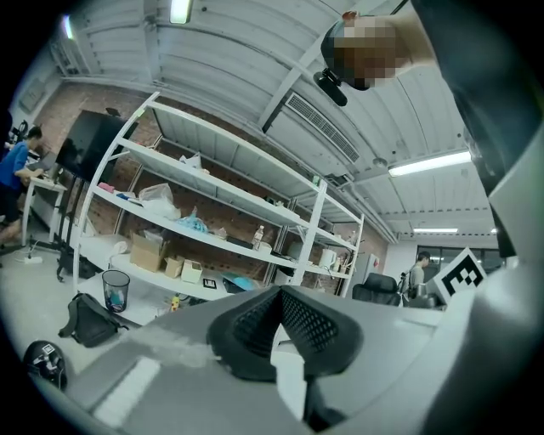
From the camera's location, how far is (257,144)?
162.7cm

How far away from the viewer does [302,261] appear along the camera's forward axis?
3.786 ft

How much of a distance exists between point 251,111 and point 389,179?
2.510 meters

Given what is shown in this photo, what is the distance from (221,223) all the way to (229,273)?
58.7 centimetres

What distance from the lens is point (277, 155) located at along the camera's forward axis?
1763 mm

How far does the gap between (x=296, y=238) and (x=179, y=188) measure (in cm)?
161.2

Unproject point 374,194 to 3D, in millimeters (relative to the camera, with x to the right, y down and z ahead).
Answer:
(2123, -531, 2302)

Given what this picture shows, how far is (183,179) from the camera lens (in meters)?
1.046

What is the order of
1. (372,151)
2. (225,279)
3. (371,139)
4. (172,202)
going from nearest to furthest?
(172,202)
(225,279)
(371,139)
(372,151)

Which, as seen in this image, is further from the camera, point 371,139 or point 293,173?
point 371,139

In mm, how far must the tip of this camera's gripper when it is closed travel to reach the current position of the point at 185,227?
894

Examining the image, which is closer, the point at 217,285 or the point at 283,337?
the point at 217,285

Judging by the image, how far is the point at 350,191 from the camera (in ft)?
6.842

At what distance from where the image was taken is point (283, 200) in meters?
1.743

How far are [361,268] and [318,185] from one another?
173.6 centimetres

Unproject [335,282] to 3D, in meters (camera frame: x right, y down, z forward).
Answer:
(1.215, 1.257, 2.279)

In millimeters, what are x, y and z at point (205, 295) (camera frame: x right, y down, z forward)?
(-499, 545, 780)

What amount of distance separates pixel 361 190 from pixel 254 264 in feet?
8.246

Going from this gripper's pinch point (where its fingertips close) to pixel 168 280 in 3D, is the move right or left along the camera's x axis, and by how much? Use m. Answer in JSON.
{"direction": "left", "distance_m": 0.756}

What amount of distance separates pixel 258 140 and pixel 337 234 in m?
2.093

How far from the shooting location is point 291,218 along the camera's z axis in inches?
44.10

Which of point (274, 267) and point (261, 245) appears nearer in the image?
point (261, 245)

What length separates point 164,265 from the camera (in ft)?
2.706

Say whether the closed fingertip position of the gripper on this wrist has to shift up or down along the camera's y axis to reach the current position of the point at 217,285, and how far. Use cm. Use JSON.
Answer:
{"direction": "down", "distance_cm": 50.4}

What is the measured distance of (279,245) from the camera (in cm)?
164.5

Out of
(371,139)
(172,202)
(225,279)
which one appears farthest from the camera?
(371,139)

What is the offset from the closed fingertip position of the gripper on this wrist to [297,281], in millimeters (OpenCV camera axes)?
(211, 529, 1017)
